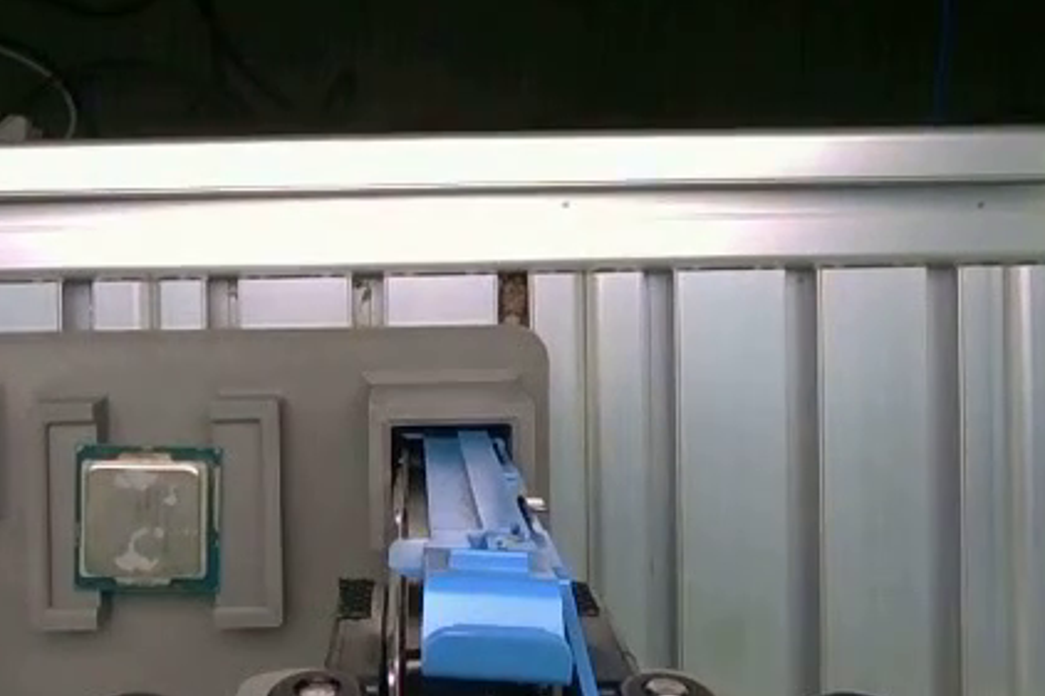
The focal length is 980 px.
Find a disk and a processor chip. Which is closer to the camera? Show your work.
Disk: at (496, 642), depth: about 11.9 cm
Processor chip: at (147, 521), depth: about 24.8 cm
Comparison: 11.9 < 24.8
Answer: disk
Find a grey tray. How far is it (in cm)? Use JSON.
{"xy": [295, 377], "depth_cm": 26.1}
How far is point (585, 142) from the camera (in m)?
0.271
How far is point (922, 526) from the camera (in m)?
0.272
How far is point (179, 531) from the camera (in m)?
0.248
